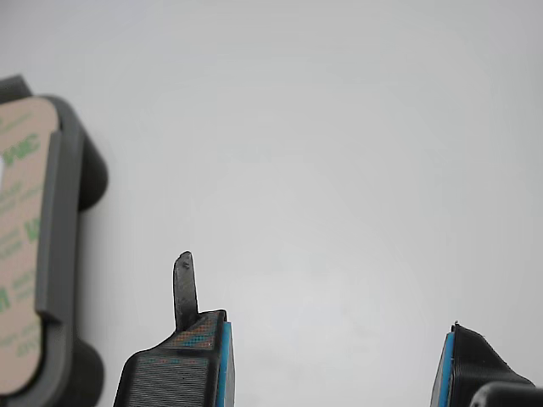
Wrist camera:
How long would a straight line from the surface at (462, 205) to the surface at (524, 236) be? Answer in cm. The distance is about 4 centimetres.
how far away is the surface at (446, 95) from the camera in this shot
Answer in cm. Approximately 32 centimetres.
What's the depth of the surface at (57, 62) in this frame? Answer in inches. The camera is 14 inches from the surface at (57, 62).
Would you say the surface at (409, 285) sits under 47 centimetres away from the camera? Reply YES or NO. YES
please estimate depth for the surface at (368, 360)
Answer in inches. About 10 inches.
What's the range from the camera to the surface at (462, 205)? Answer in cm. Somewhere near 29 centimetres.
